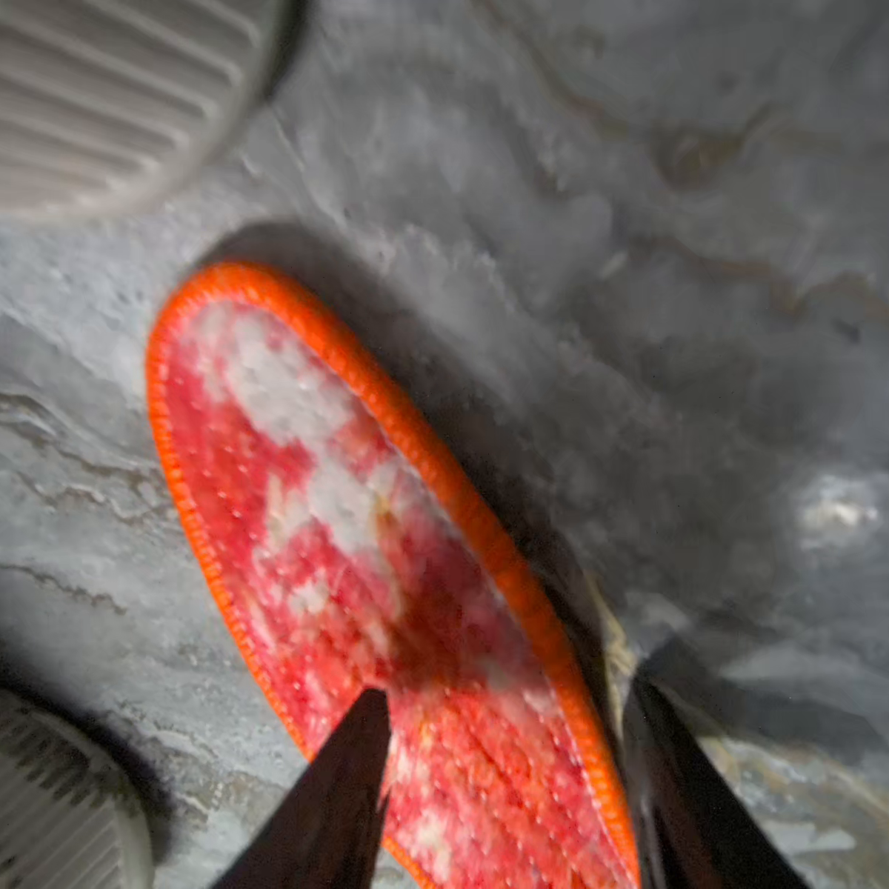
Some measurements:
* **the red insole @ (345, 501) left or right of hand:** left
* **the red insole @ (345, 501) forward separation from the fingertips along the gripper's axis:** 1.2cm
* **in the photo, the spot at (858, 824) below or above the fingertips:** below
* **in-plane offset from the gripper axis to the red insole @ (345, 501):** left 3.0cm, up 3.8cm
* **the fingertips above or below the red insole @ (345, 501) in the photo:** below
